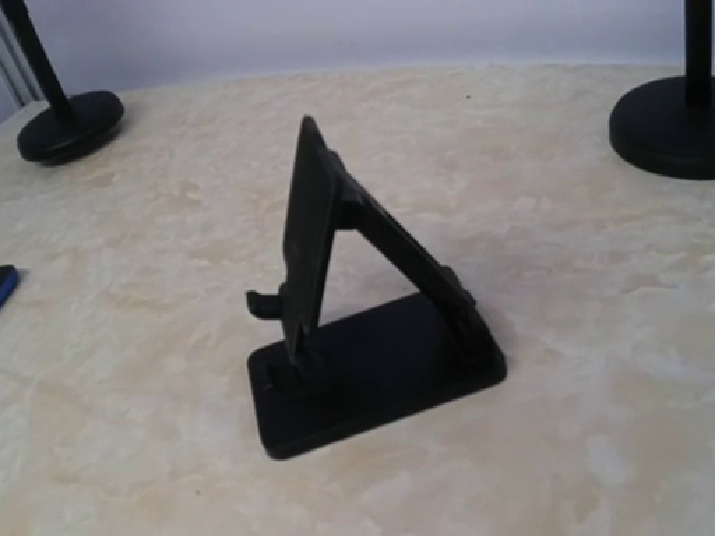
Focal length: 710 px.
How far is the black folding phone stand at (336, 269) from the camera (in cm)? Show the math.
Physical size ≈ 12.0 cm
Endpoints: (296, 155), (390, 421)
Size in the image = √((390 - 296)² + (421 - 155)²) = 282 px
Depth = focal length · physical size / size in the image = 710 · 12.0 / 282 = 30.2 cm
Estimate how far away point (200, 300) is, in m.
0.418
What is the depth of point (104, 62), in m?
0.809
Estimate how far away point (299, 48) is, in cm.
67.6
